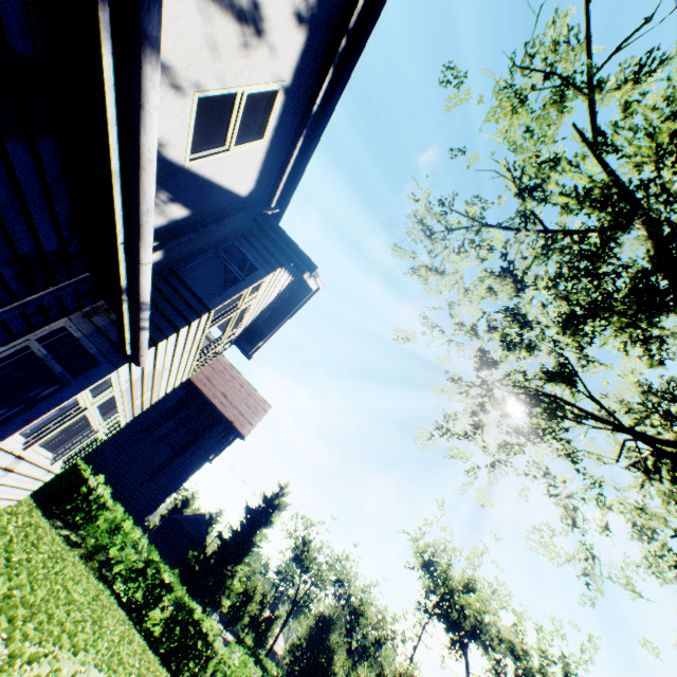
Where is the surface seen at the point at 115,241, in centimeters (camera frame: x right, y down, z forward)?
(-201, -87, 305)

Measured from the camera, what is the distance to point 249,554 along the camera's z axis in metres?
33.8

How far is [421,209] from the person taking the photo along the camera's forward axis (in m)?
15.4

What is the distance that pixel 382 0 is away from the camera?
167 inches

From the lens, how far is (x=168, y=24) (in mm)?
3074

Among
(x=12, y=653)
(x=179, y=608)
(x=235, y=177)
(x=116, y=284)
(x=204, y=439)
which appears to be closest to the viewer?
(x=116, y=284)

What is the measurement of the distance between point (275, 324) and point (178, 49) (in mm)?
8080

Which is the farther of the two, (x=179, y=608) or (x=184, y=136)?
(x=179, y=608)

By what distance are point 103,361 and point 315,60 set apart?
557cm

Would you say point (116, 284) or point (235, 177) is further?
point (235, 177)

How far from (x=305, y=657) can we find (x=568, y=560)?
65.3ft

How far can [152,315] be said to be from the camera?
6020mm

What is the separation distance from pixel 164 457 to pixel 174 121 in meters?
16.2

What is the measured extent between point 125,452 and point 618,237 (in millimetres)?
20891

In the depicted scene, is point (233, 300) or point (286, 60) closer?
point (286, 60)

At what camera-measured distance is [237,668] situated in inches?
452

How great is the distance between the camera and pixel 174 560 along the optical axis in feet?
113

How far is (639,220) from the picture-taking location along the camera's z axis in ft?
26.3

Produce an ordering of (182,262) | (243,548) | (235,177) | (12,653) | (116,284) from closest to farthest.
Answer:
(116,284)
(12,653)
(235,177)
(182,262)
(243,548)

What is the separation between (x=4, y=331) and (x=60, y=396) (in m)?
1.11

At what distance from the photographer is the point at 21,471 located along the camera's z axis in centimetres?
587

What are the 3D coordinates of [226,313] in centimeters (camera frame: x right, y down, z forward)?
(-254, -57, 771)

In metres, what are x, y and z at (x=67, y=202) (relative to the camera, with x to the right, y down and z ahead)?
(-3.01, -1.51, 3.75)
